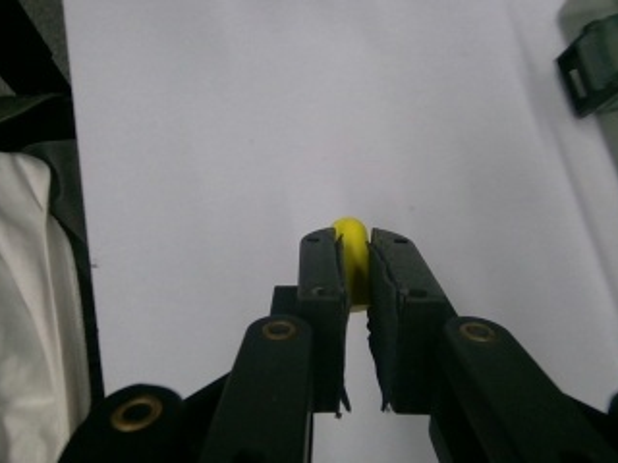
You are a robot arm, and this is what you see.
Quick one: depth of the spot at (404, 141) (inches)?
It's roughly 6.8 inches from the lens.
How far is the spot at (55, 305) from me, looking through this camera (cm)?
Roughly 25.6 centimetres.
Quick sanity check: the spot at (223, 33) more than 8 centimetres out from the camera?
yes
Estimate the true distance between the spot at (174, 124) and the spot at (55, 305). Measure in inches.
That's roughly 6.0 inches.
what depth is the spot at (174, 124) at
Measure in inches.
7.1 inches, roughly.
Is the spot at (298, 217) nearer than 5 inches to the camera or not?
no
